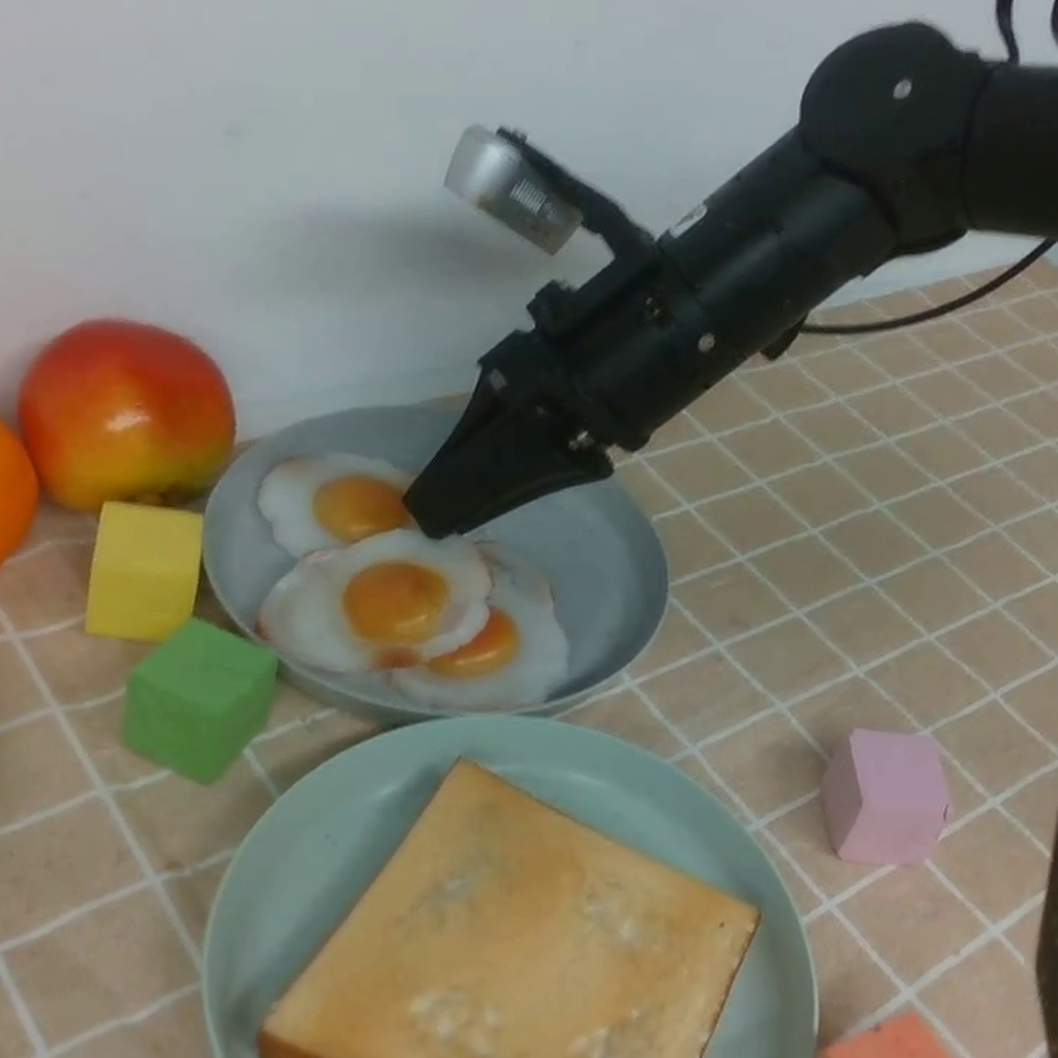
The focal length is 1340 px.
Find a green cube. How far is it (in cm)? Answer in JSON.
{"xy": [200, 691], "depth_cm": 44.0}
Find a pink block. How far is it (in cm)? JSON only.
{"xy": [885, 780], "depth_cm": 48.5}
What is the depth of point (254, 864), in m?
0.422
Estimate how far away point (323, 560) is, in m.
0.540
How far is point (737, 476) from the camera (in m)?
0.659
